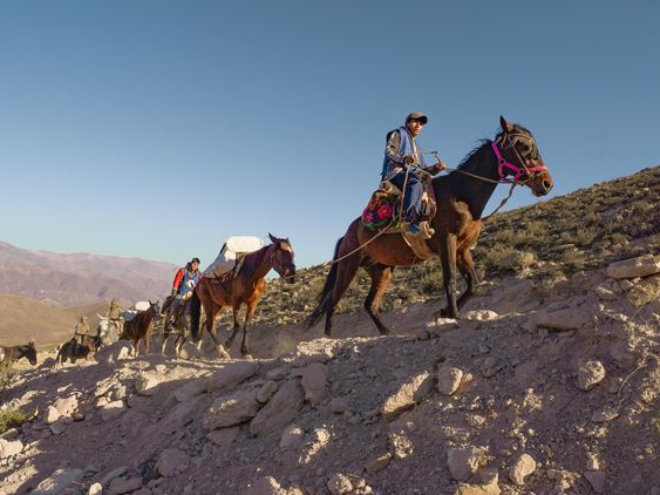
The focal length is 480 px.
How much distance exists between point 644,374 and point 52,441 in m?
7.26

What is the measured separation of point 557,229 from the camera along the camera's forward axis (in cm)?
1806

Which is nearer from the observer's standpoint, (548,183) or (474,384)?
(474,384)

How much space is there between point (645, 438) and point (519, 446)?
827mm

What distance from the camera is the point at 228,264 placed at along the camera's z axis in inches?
483

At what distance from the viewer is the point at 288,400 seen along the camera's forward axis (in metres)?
5.57

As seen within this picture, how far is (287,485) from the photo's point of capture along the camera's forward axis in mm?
4224

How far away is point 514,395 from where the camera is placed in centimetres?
428

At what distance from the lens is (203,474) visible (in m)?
5.01

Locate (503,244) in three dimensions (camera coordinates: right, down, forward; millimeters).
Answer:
(6214, -121, 17544)

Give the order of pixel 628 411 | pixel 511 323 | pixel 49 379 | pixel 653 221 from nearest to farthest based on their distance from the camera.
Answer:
pixel 628 411, pixel 511 323, pixel 49 379, pixel 653 221

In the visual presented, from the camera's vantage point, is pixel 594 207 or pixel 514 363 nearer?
pixel 514 363

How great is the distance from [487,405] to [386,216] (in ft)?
14.1

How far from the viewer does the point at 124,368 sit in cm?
836

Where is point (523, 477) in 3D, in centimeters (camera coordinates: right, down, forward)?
(136, 162, 349)

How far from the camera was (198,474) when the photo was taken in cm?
504

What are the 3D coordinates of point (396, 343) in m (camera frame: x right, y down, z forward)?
(0.84, 1.21, 6.19)

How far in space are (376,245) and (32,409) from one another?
6.46 meters

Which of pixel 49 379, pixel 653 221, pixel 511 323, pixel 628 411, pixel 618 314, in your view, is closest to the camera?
pixel 628 411

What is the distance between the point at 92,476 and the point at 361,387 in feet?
11.3

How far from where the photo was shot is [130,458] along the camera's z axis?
592 cm

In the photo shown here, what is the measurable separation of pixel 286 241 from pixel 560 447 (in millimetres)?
7924

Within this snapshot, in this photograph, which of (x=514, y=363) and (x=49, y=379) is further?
(x=49, y=379)
